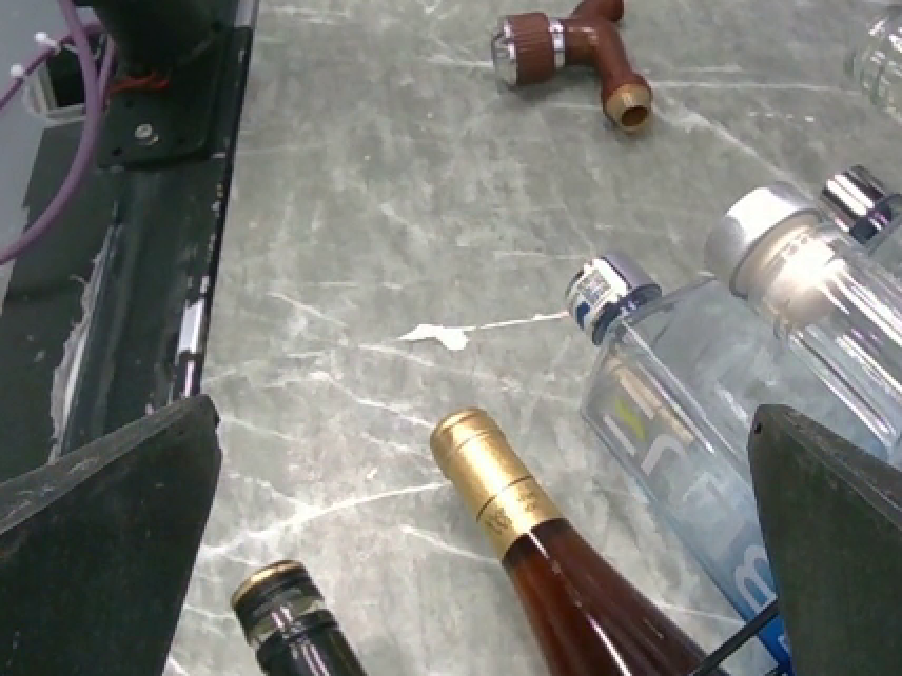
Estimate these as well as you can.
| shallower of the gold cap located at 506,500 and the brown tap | gold cap |
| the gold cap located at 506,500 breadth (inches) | 1.0 |
